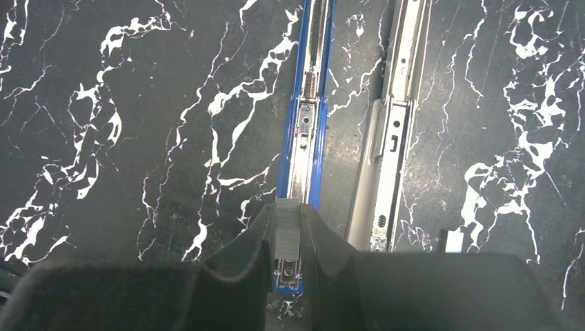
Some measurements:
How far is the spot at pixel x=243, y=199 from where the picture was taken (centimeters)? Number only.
24.2
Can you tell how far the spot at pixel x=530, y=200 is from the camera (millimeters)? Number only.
235
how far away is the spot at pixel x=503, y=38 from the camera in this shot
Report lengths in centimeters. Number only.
24.2
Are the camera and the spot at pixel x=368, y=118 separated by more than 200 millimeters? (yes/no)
yes
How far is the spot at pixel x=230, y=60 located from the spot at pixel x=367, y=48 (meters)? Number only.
0.114
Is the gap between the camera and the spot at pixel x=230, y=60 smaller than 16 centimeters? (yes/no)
no
